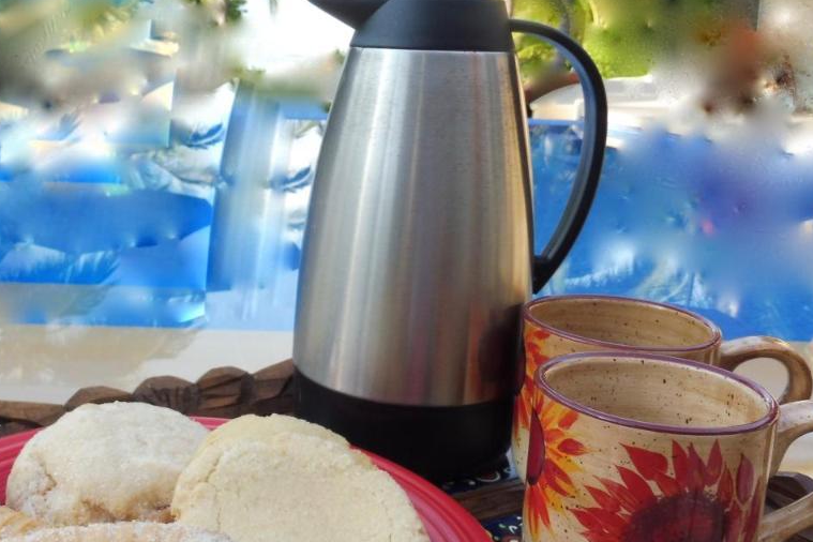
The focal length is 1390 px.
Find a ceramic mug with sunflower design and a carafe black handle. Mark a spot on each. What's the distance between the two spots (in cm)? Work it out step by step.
Ceramic mug with sunflower design: pixel (633, 335), depth ≈ 69.4 cm
Carafe black handle: pixel (586, 150), depth ≈ 69.9 cm
Difference across the image ≈ 9.6 cm
Depth difference = 69.9 − 69.4 = 0.5 cm
Total distance = √(difference across the image² + depth difference²) = √(9.6² + 0.5²) = 9.6 cm
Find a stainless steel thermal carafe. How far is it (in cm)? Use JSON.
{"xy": [430, 225], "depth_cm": 67.7}
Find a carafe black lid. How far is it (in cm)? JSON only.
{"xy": [425, 14], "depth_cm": 67.1}
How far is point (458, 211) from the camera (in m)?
0.676
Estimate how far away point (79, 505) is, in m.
0.601
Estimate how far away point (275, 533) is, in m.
0.578
